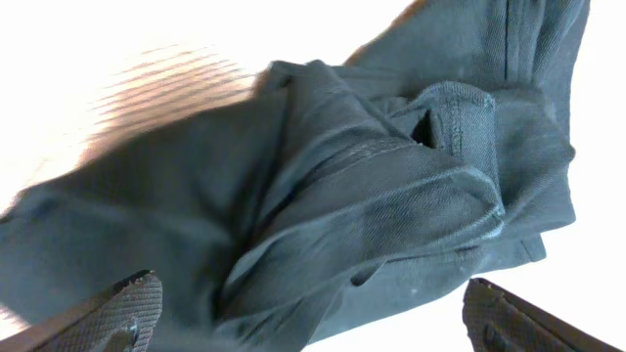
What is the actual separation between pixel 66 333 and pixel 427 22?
0.661 ft

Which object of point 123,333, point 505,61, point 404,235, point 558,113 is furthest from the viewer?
point 558,113

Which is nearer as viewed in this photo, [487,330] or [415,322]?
[487,330]

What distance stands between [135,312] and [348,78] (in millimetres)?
149

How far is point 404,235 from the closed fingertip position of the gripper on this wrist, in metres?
0.06

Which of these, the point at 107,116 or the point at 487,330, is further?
the point at 107,116

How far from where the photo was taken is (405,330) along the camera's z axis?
250mm

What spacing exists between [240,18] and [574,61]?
0.690 feet

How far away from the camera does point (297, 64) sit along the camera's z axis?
0.18m

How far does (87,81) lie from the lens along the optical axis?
16.6 centimetres

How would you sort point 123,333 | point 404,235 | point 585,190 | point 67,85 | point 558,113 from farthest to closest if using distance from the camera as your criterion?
point 585,190 → point 558,113 → point 67,85 → point 404,235 → point 123,333

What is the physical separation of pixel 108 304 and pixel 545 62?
0.798ft

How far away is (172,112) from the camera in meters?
0.18

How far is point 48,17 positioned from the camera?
0.15m

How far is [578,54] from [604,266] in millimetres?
181

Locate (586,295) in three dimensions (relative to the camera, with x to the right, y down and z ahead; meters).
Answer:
(0.235, 0.103, 0.271)

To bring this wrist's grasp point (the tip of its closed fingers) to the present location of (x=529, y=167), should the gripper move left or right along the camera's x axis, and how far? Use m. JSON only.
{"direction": "right", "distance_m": 0.116}

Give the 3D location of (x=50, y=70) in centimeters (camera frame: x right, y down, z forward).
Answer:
(-13.6, -5.5, 16.2)

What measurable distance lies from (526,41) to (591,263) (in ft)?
0.66

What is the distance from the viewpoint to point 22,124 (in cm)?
16.7

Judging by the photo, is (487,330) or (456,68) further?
(456,68)

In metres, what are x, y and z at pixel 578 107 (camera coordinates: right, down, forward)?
(0.181, -0.048, 0.216)

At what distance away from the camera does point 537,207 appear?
0.17 meters

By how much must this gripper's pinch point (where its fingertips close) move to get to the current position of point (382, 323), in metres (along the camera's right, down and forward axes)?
(0.054, 0.080, 0.150)

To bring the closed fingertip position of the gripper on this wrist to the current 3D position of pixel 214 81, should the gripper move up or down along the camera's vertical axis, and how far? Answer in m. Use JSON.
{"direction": "up", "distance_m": 0.086}

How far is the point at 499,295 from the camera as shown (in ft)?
0.26

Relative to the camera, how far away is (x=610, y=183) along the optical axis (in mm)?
239
